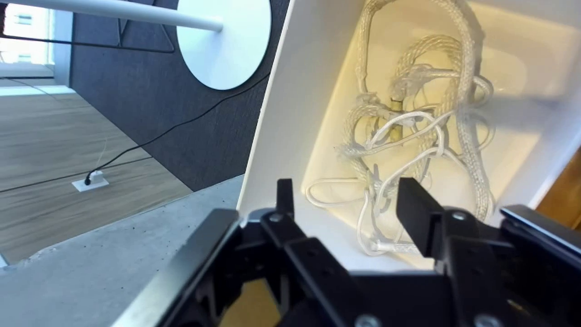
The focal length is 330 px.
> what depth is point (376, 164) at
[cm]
50.3 cm
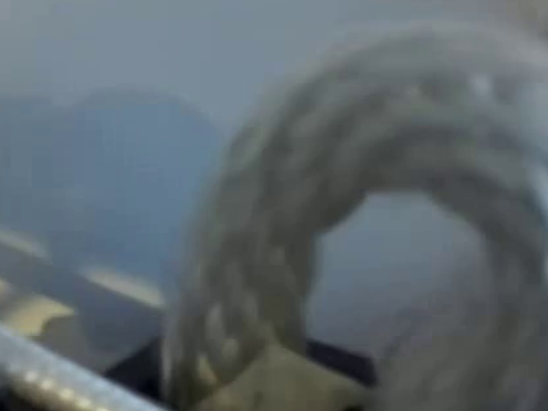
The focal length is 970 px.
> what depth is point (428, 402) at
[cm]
12.2 cm
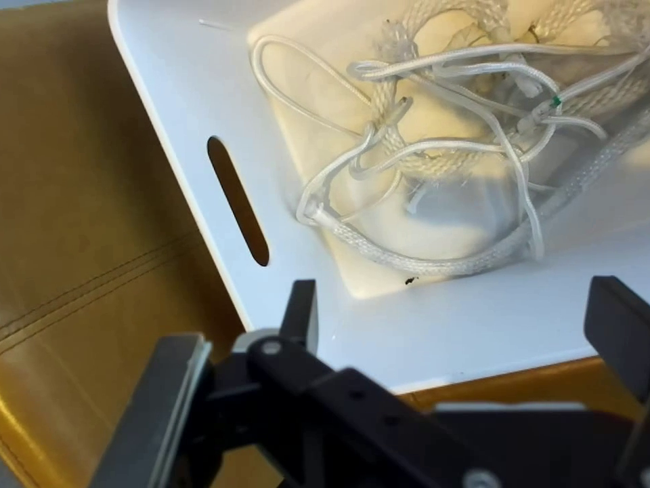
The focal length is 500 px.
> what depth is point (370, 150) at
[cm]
42.4 cm
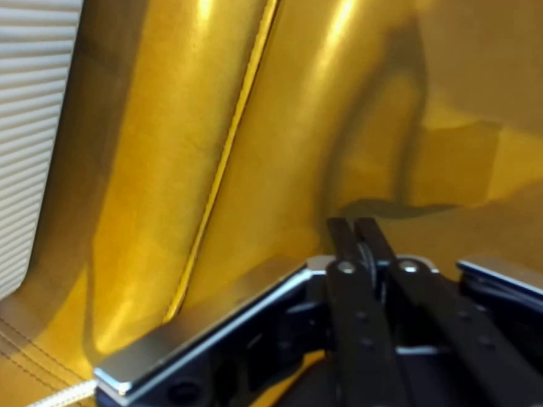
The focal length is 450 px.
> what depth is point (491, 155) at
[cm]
17.2 cm
